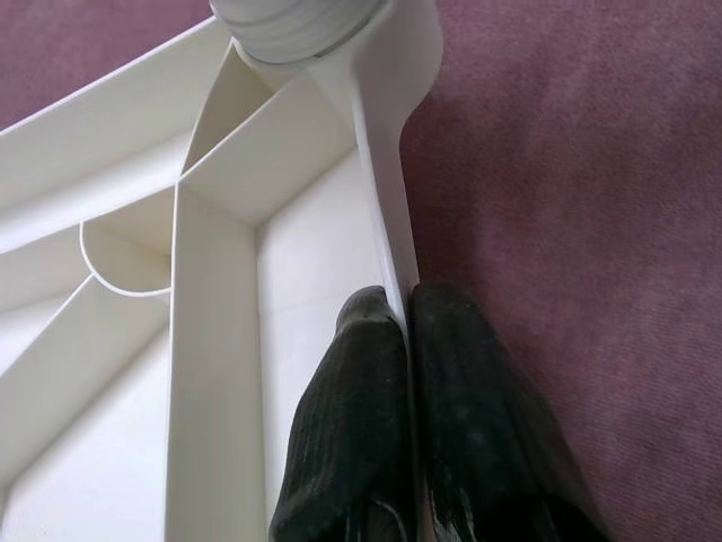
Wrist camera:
The camera is separated from point (480, 286) by 15 cm.
In this image, the depth of point (150, 150) is roughly 21 cm.
From the camera's viewpoint, the farther of point (218, 180) and point (636, 436) is point (218, 180).
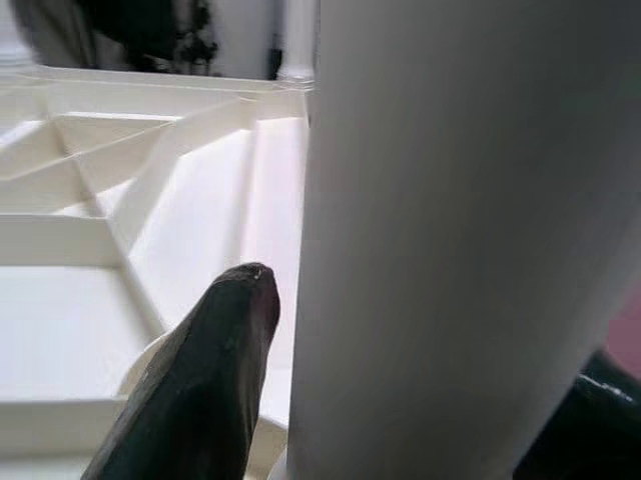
The camera is separated from point (243, 324) by 7 cm.
In this image, the depth of point (464, 45) is roughly 4 cm.
From the camera's viewpoint, the farther of point (217, 290) and point (535, 23) is point (217, 290).
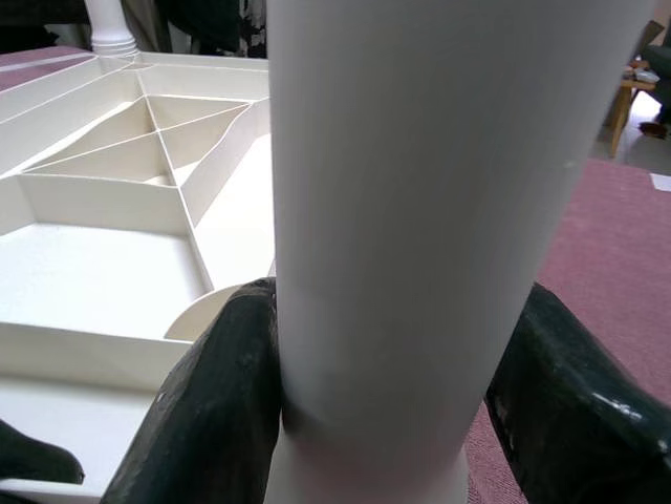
The camera is separated from point (308, 439) by 7 cm.
In this image, the depth of point (347, 376) is roughly 6 cm.
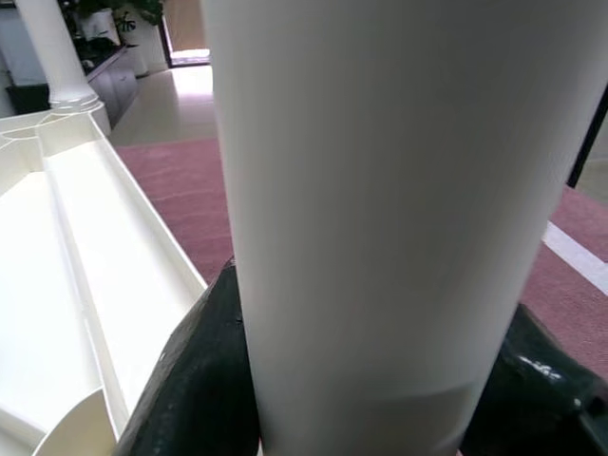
The camera is separated from point (539, 299) by 29 cm.
In this image, the depth of point (575, 278) is roughly 30 cm.
